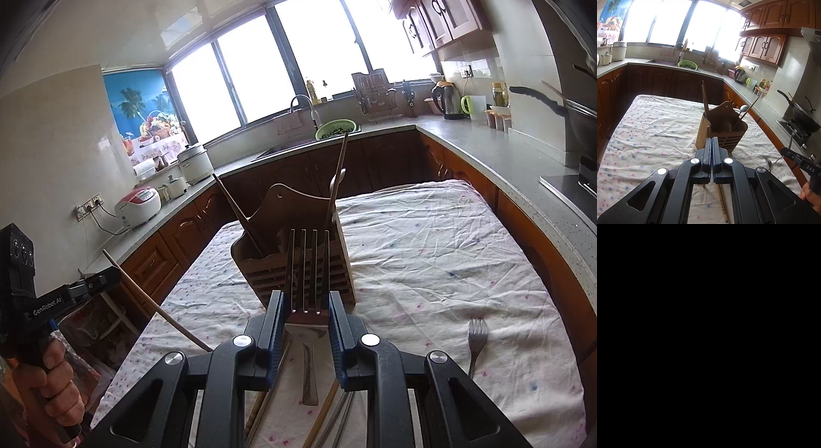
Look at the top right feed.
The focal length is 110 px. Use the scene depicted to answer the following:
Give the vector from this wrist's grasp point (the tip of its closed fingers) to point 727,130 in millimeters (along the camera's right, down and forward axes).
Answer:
(55, 20, 193)

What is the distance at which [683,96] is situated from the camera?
1.531m

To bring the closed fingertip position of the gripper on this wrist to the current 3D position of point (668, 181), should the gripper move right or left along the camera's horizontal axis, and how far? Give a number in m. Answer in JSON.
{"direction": "left", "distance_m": 0.032}

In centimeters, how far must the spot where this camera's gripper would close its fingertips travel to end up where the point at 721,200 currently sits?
23.3

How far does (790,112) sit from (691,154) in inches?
39.09

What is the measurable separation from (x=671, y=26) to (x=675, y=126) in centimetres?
209.0

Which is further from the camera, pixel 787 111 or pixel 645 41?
pixel 645 41

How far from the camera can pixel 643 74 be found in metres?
1.194

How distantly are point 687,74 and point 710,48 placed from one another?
715 millimetres

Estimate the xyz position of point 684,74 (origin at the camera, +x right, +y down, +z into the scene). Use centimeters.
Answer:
(-33.8, -50.5, 134.8)

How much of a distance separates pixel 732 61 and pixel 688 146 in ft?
7.028

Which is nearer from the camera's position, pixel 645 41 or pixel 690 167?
pixel 690 167

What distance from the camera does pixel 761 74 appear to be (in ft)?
4.900

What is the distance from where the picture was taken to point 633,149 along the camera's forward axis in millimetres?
267

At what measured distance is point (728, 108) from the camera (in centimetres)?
35.3

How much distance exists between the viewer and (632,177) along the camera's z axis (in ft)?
0.636

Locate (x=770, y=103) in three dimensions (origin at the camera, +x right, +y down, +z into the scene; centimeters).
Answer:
(67.4, -9.3, 101.5)

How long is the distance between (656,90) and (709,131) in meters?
1.370

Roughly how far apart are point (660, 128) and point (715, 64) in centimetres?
163.7

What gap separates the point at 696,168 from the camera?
0.255 ft

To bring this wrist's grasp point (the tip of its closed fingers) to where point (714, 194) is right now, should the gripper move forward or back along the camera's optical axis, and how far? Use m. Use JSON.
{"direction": "forward", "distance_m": 0.105}

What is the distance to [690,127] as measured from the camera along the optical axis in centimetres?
46.5

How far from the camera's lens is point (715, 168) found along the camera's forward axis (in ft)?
0.254

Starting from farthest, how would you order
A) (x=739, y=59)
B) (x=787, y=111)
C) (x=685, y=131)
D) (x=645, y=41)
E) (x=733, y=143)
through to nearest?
(x=739, y=59) > (x=645, y=41) > (x=787, y=111) > (x=685, y=131) > (x=733, y=143)

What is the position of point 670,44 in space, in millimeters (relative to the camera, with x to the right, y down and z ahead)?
(-744, -1310, 1683)

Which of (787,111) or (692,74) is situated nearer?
(787,111)

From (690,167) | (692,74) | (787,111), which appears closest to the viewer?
(690,167)
